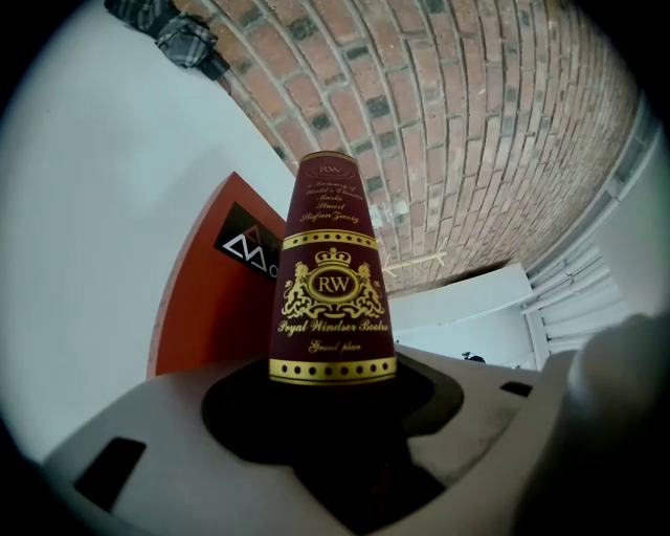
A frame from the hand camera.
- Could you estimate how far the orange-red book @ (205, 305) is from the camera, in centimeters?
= 8.3
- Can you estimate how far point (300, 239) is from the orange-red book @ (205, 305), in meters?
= 0.076
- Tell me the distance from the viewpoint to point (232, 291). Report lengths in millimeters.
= 104
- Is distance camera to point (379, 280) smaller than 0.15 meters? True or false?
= true
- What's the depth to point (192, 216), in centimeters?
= 11.9
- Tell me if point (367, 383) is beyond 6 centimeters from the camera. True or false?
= true
